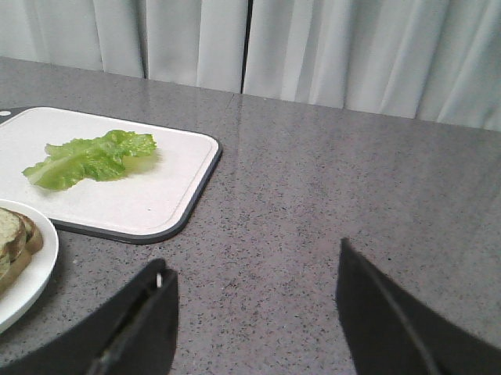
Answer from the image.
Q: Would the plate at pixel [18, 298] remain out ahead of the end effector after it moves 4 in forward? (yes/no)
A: yes
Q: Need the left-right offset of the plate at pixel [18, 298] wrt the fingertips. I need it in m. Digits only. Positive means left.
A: 0.184
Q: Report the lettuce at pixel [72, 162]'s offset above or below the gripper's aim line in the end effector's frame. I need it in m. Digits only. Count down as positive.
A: 0.070
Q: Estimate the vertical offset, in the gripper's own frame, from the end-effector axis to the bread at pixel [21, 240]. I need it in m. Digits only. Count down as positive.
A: 0.091
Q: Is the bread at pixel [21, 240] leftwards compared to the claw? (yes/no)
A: yes
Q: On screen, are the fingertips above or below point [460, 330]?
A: above
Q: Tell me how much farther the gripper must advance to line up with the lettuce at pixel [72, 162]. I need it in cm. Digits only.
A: 33.1
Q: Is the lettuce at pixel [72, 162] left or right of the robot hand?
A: left
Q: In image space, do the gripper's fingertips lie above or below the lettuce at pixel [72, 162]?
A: below
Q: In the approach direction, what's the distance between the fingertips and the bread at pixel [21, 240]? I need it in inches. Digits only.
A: 7.4
